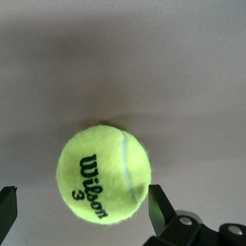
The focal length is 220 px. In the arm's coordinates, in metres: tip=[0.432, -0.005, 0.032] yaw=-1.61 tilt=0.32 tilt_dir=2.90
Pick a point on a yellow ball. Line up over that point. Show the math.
Yellow ball: at (103, 174)
Where the gripper would land: (82, 189)
Gap right in the picture ≈ 0.016 m
Gap up in the picture ≈ 0.027 m
Picture right, in the arm's axes = (cos(yaw), sin(yaw)) = (cos(-1.61), sin(-1.61)) = (-0.039, -0.999)
Picture up, in the arm's axes = (-sin(yaw), cos(yaw)) = (0.999, -0.039)
Move = gap right × picture right + gap up × picture up = 0.016 × (-0.039, -0.999) + 0.027 × (0.999, -0.039) = (0.026, -0.017) m
New position = tip + move = (0.432, -0.005) + (0.026, -0.017) = (0.458, -0.022) m
Length of the move = √(0.026² + (-0.017)²) = 0.031 m
Lined up to begin with (within 0.02 m)? 0.031 ≥ 0.02, so no
